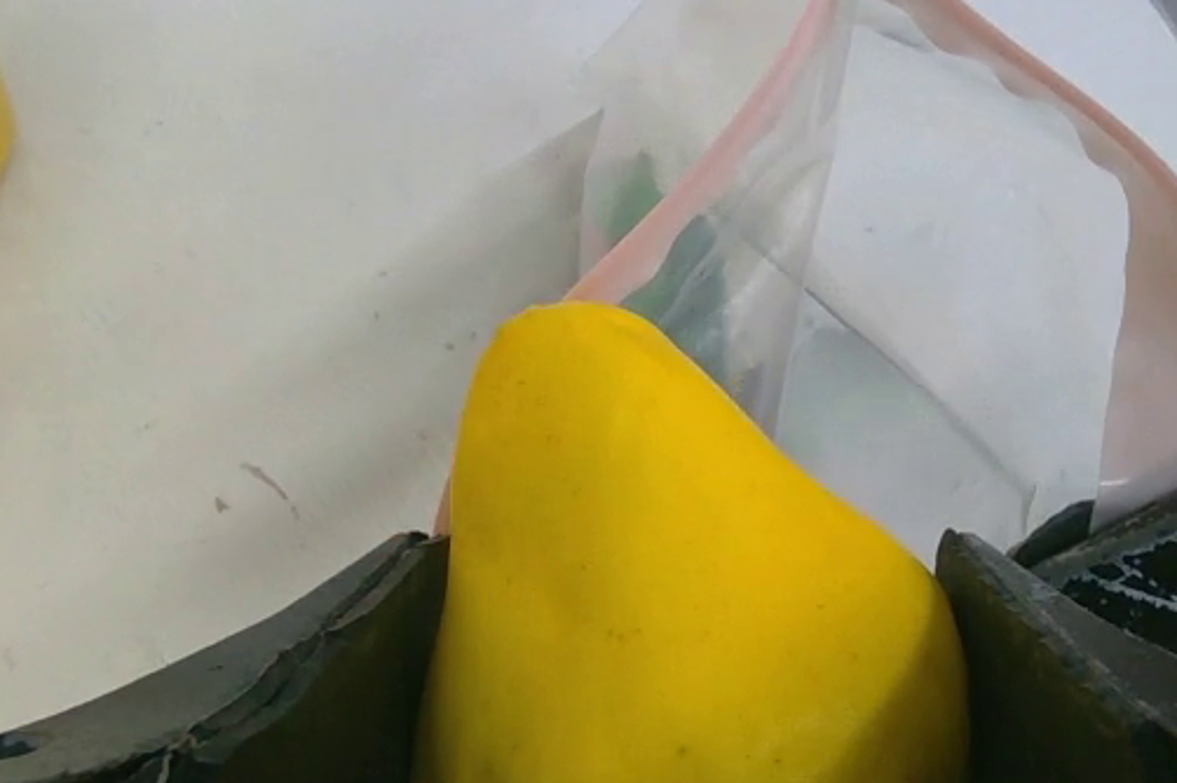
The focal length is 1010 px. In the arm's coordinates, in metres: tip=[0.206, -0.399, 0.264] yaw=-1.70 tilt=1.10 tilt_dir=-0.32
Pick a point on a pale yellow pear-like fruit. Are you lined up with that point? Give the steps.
Pale yellow pear-like fruit: pixel (697, 725)
Going straight down, the gripper lands at: (684, 571)
Gap right in the image ≈ -0.012 m
Gap up in the image ≈ -0.020 m
Image right, in the arm's axes = (cos(yaw), sin(yaw)) = (cos(-1.70), sin(-1.70)) = (-0.129, -0.992)
Image up, in the arm's axes = (-sin(yaw), cos(yaw)) = (0.992, -0.129)
Move = gap right · image right + gap up · image up = -0.012 · (-0.129, -0.992) + (-0.020) · (0.992, -0.129) = (-0.018, 0.014) m
New position = tip + move = (0.206, -0.399) + (-0.018, 0.014) = (0.188, -0.385) m
Length of the move = √((-0.018)² + 0.014²) = 0.023 m
Lined up (within 0.02 m)? 0.023 ≥ 0.02, so no
